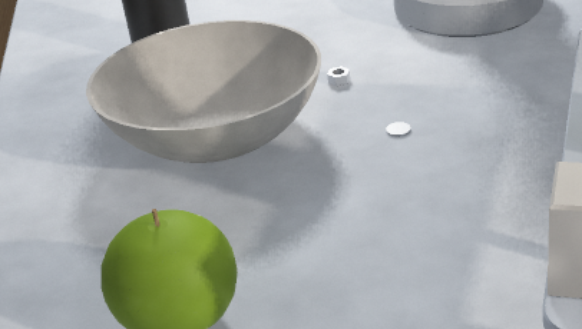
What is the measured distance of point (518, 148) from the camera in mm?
689

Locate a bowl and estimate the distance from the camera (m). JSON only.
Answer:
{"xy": [205, 89], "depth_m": 0.795}

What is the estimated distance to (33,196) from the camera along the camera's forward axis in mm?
714

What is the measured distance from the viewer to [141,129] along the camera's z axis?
666 mm

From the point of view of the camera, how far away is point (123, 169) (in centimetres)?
73.0

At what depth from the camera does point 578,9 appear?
86.6 cm

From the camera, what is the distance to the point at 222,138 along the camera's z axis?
0.666 metres

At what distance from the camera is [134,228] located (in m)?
0.547

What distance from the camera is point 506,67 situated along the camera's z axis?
2.593ft
